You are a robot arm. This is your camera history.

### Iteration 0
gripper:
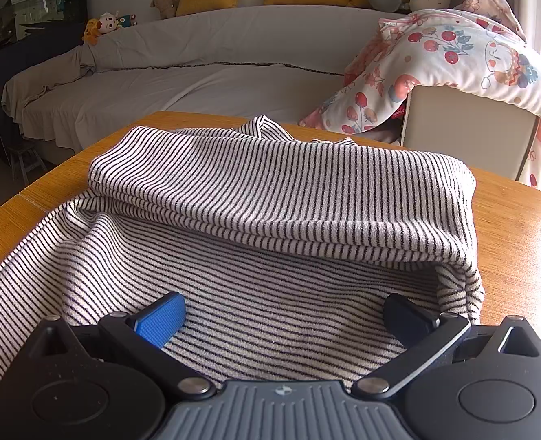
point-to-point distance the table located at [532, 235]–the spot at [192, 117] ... 17.3 inches.

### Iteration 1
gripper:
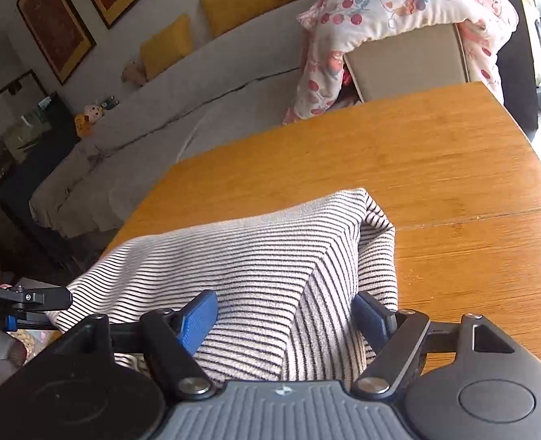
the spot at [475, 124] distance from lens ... 10.1 inches.
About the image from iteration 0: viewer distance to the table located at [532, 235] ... 7.6 inches.
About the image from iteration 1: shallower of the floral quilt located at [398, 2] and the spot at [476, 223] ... The spot at [476, 223].
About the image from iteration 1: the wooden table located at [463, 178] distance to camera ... 8.5 inches.
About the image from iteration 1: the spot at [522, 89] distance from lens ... 30.1 inches.
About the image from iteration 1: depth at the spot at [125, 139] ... 71.6 inches.
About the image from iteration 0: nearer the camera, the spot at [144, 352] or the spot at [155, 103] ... The spot at [144, 352].
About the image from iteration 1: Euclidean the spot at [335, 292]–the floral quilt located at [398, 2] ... 20.1 inches.
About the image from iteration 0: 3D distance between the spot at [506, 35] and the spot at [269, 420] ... 22.5 inches.
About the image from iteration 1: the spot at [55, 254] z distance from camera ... 72.7 inches.
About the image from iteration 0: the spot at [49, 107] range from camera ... 42.9 inches.
